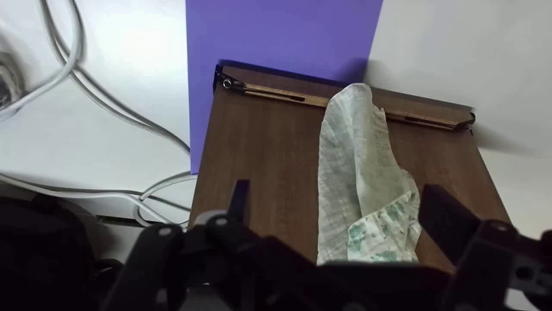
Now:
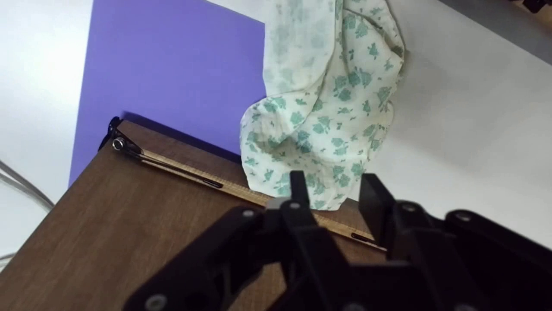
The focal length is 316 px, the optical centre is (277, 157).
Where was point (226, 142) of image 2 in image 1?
[297, 67]
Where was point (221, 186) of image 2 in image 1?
[304, 100]
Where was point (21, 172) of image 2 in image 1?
[157, 121]
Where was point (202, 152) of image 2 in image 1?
[283, 78]
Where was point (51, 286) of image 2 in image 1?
[228, 173]
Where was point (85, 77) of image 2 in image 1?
[189, 40]
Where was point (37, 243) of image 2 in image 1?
[209, 152]
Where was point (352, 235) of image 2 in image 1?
[405, 118]
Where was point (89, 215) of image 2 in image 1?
[229, 132]
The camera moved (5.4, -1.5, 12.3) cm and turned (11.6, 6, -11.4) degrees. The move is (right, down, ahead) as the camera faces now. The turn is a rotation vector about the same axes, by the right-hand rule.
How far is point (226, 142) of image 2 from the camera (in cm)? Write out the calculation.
Same point in image 1: (297, 67)
Lens distortion: small
Corrected for the turn = (297, 67) rotated by (-11.6, -6, 11.4) degrees = (274, 135)
Shift in x = 274 - 226 = 48 px
Pixels from centre = 274 - 277 = -3 px
Depth = (focal length · move right - pixels from centre · move ahead) / shift = (316 · 5.4 - (-3) · 12.3) / 48 = (1706.4 - (-36.9)) / 48 = 1743.3 / 48 = 36.3 cm
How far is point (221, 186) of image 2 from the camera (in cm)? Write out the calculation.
Same point in image 1: (304, 100)
Lens distortion: small
Corrected for the turn = (304, 100) rotated by (-11.6, -6, 11.4) degrees = (275, 167)
Shift in x = 275 - 221 = 54 px
Pixels from centre = 275 - 277 = -2 px
Depth = (focal length · move right - pixels from centre · move ahead) / shift = (316 · 5.4 - (-2) · 12.3) / 54 = (1706.4 - (-24.6)) / 54 = 1731 / 54 = 32.1 cm
